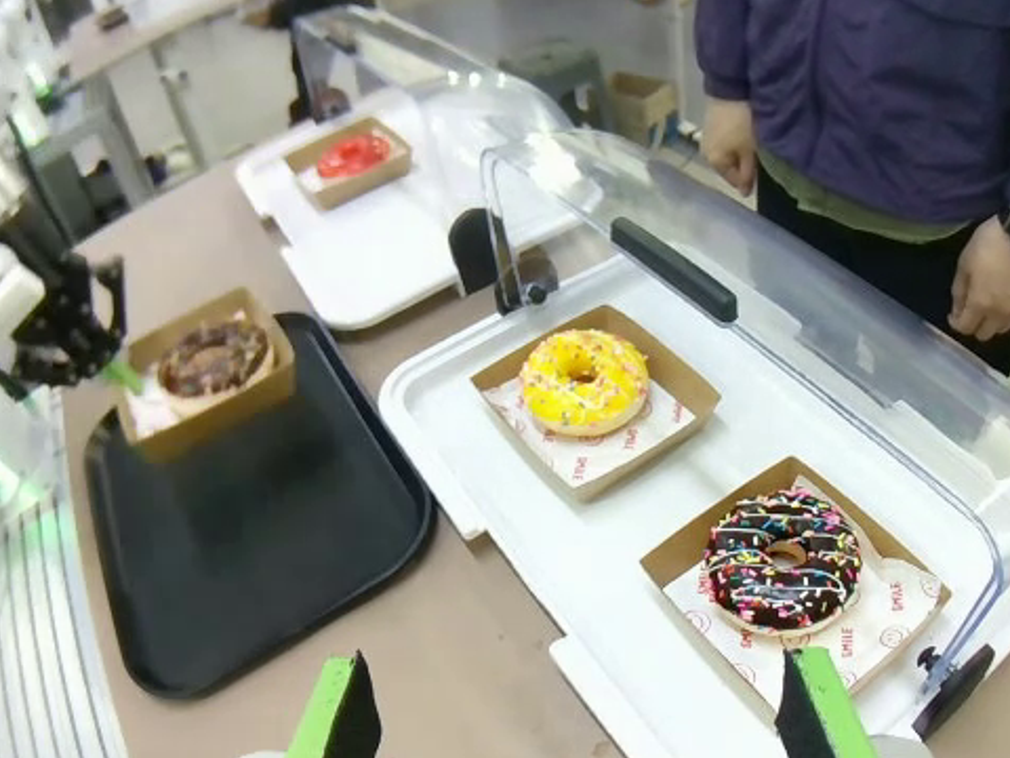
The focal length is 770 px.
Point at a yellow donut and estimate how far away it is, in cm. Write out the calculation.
Position in the image: (586, 380)
Endpoints: (522, 383), (647, 383)
Apparent span = 647 − 522 = 125 px
Actual span ≈ 9.2 cm
Distance = focal length × actual span / apparent span = 770 × 9.2 / 125 = 56.7 cm
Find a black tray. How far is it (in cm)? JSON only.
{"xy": [238, 544], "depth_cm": 56.3}
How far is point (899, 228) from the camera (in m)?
0.622
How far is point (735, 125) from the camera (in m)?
0.692
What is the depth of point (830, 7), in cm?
51.6
